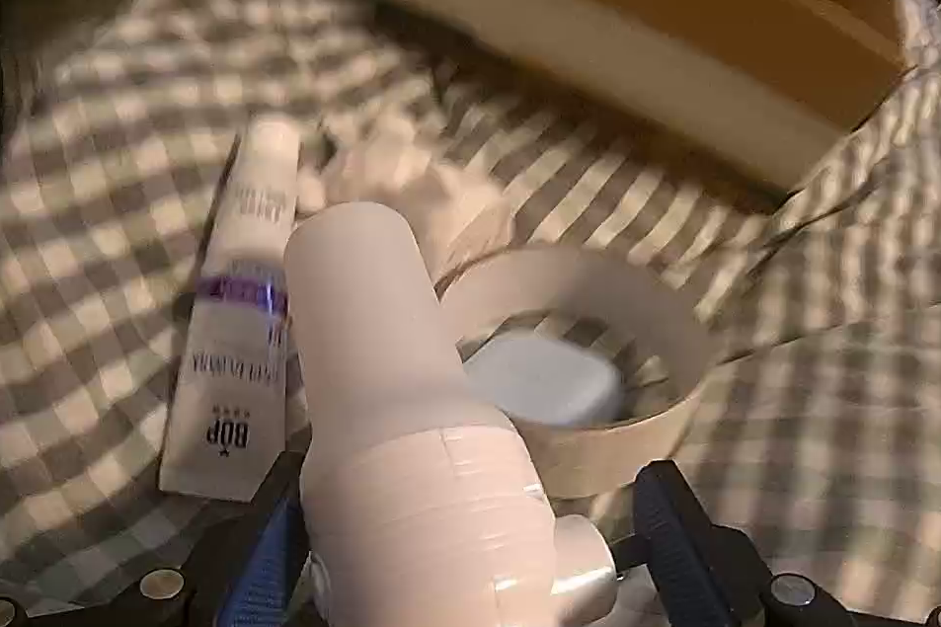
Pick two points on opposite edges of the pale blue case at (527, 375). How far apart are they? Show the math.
Actual size ≈ 4.8 cm
Edges: (472, 354), (617, 410)
Apparent size = √((617 - 472)² + (410 - 354)²) = 155 px
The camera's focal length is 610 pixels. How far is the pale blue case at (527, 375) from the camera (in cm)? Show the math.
Distance = focal length · actual size / apparent size = 610 · 4.8 / 155 = 18.9 cm
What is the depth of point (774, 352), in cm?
19.1
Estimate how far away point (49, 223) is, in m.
0.139
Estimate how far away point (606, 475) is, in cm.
15.9
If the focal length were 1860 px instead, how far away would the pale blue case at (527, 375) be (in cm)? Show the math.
Distance = focal length · actual size / apparent size = 1860 · 4.8 / 155 = 57.6 cm
